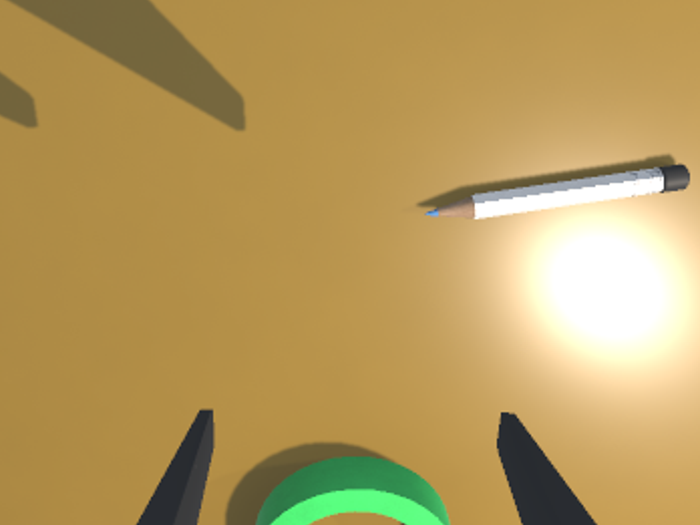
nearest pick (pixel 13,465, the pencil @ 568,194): pencil @ 568,194
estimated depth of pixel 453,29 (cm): 25
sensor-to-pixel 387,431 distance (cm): 31
